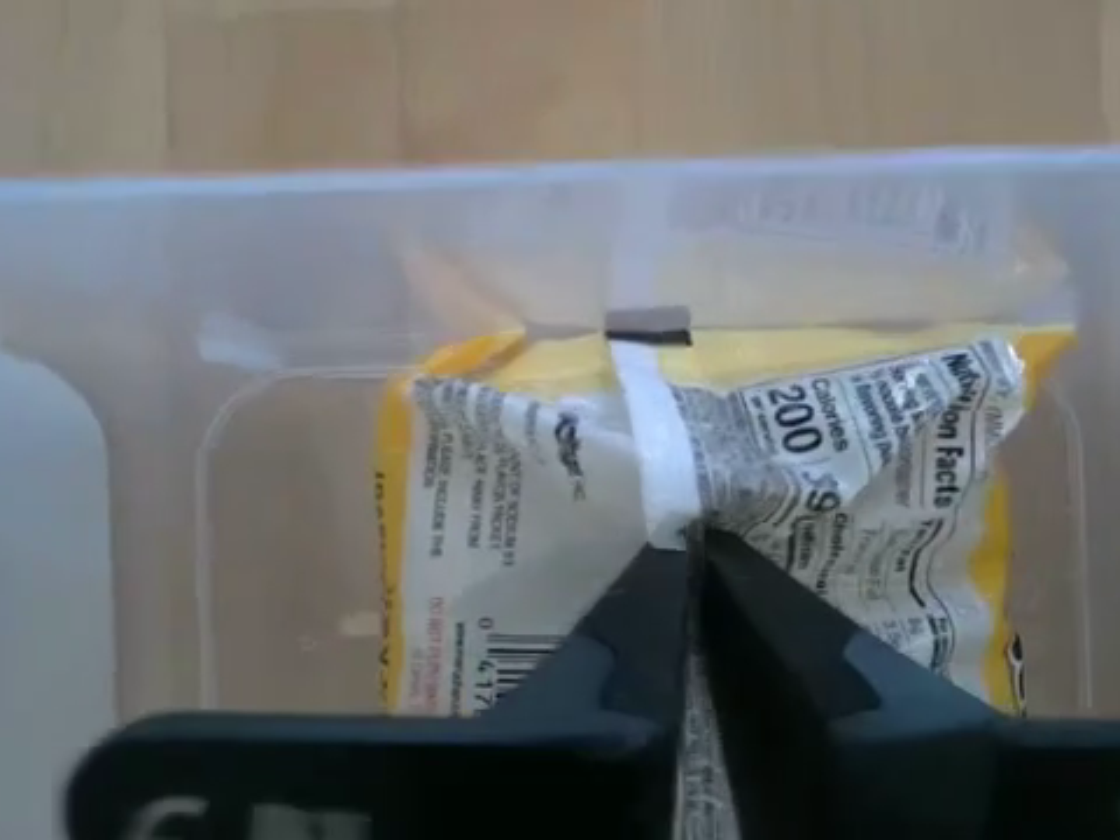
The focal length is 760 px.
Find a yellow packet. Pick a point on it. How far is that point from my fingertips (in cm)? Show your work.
Where the fingertips would meet: at (688, 560), depth ≈ 11.0 cm
Yellow packet: at (806, 435), depth ≈ 11.9 cm
Forward = object depth − fingertip depth = 11.9 − 11.0 = 0.9 cm
Right of the fingertips ≈ 2.0 cm
Down from the fingertips ≈ -1.8 cm
Distance = √(forward² + right² + down²) = √(0.9² + 2.0² + (-1.8)²) = 2.8 cm
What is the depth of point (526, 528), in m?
0.116
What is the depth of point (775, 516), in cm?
11.4
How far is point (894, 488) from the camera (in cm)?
11.9
